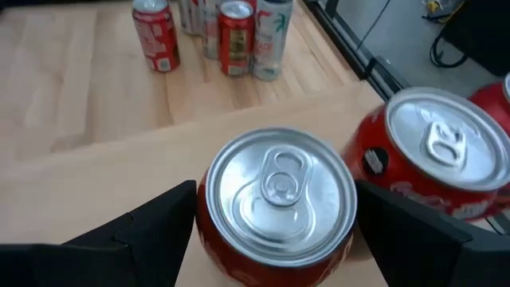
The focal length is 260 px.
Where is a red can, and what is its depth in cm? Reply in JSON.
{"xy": [278, 199], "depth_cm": 8.9}
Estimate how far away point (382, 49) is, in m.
2.066
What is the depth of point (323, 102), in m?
0.293
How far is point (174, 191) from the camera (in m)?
0.093
